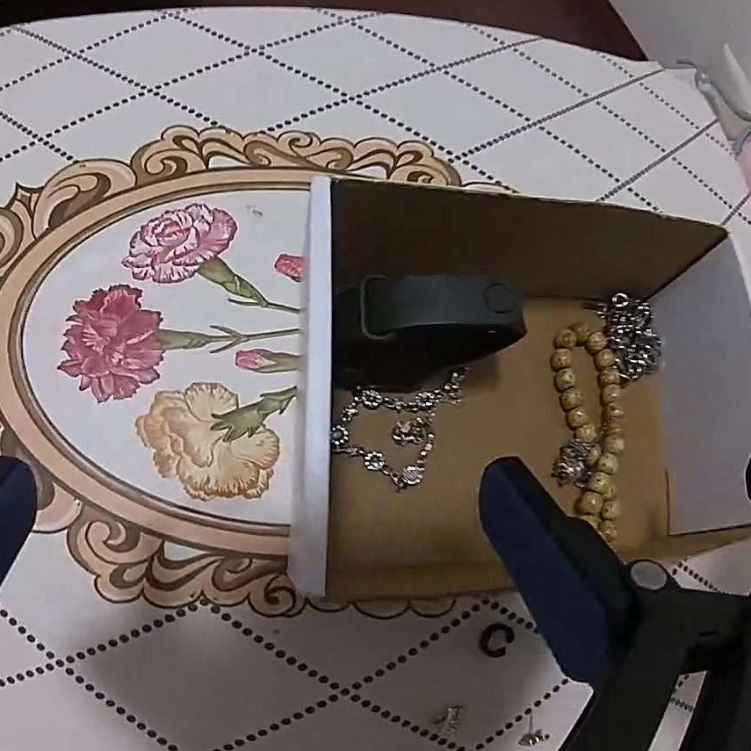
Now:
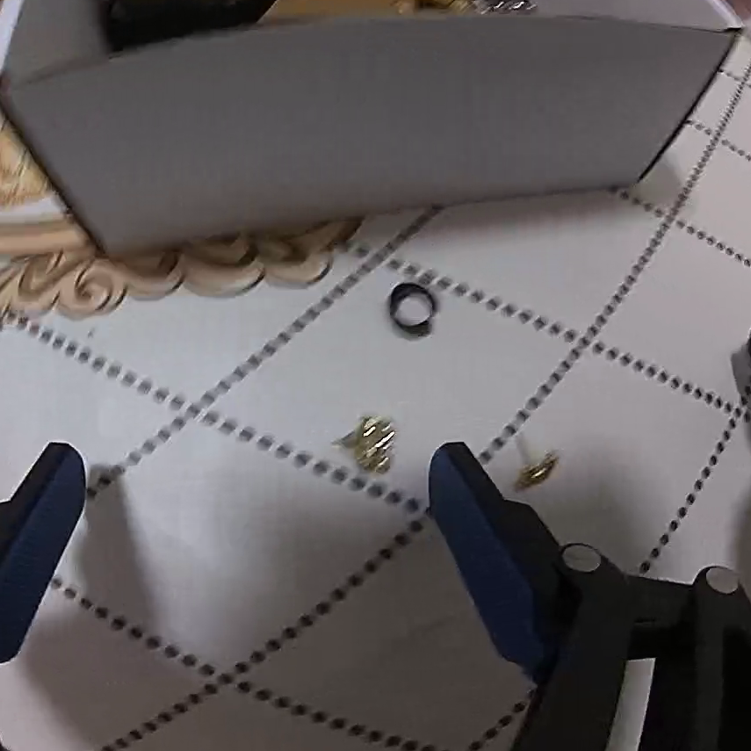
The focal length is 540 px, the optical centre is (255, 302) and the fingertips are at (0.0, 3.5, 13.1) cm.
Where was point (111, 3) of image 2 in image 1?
[345, 346]
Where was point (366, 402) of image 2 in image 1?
[453, 697]
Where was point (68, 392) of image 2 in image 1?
[254, 669]
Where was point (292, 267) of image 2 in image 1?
[429, 602]
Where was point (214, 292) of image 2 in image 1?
[373, 614]
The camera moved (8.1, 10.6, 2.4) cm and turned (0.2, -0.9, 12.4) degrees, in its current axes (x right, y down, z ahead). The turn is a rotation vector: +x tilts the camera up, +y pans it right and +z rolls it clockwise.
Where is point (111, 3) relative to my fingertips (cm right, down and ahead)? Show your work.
Same point in image 1: (345, 346)
Lens distortion: too large to triangulate
Depth ≈ 15.5 cm
Right of the camera ≈ -4.8 cm
Down from the camera ≈ -10.0 cm
From the fingertips = (right, down, depth) - fingertips = (-4.8, -10.0, 15.5) - (0.0, 3.5, 13.1) = (-4.8, -13.5, 2.4) cm
Would the fingertips close on that exact spot? no
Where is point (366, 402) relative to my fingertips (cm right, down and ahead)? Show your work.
Same point in image 1: (453, 697)
Lens distortion: too large to triangulate
Depth ≈ 13.0 cm
Right of the camera ≈ 2.8 cm
Down from the camera ≈ 2.5 cm
From the fingertips = (right, down, depth) - fingertips = (2.8, 2.5, 13.0) - (0.0, 3.5, 13.1) = (2.8, -1.0, -0.1) cm
Would the fingertips close on that exact spot? maybe
